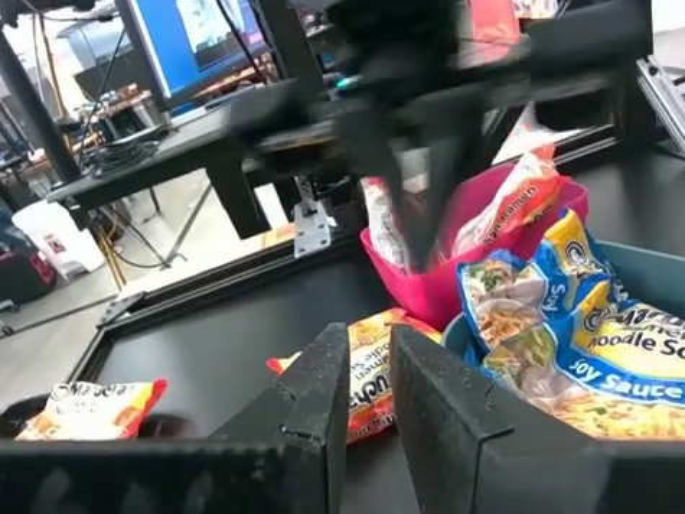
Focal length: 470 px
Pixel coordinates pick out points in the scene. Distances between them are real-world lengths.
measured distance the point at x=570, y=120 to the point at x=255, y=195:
85.0 cm.
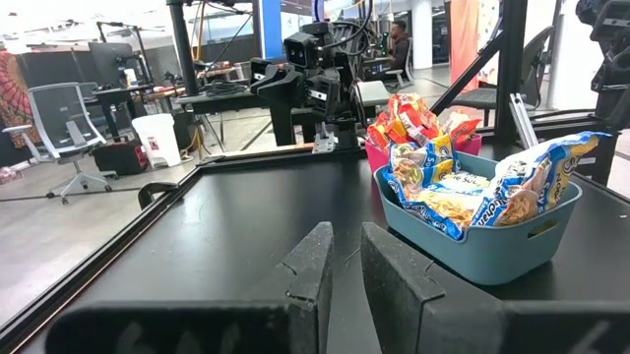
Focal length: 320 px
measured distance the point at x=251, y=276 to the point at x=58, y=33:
574.9 cm.
